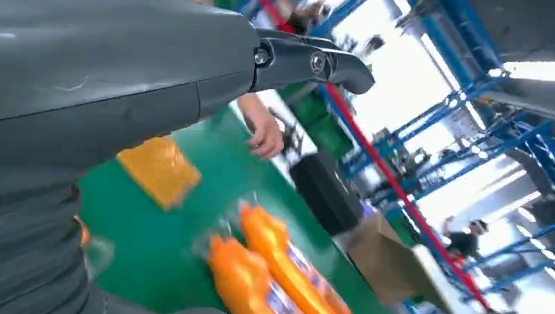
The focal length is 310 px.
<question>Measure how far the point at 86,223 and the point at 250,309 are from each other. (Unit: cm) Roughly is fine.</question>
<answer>~22 cm</answer>
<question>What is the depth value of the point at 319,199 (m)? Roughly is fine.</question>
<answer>Approximately 0.91 m.</answer>
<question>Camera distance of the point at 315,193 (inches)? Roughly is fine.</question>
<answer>Close to 36 in.</answer>
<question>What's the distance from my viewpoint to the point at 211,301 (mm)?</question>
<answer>Its depth is about 426 mm.</answer>
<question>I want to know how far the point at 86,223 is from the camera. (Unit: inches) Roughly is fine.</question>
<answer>The camera is 14 in from the point at 86,223.</answer>
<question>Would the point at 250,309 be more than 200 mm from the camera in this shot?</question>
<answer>yep</answer>
